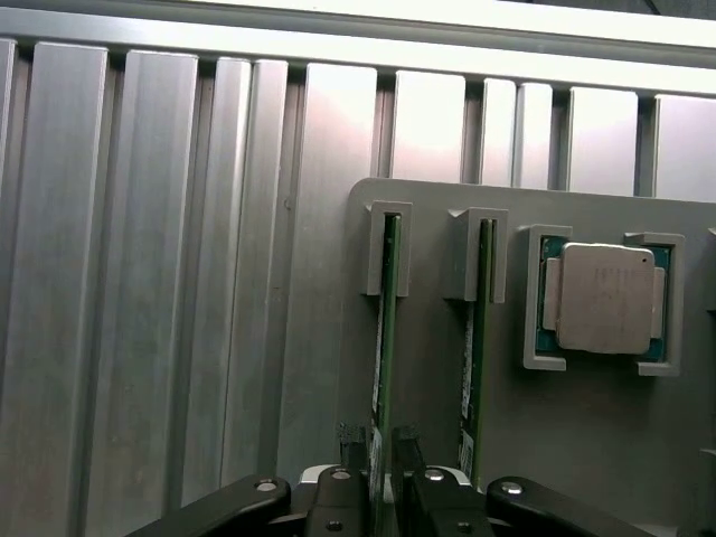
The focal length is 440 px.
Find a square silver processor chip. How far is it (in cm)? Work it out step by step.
Position in the image: (605, 308)
Edge pixels: (602, 352), (609, 245)
Apparent size = sqrt((609 - 602)**2 + (352 - 245)**2) = 107 px
Actual size ~ 4.3 cm
Distance = focal length * actual size / apparent size = 440 * 4.3 / 107 = 17.7 cm
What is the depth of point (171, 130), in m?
0.192
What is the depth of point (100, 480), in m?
0.187
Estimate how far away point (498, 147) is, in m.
0.196
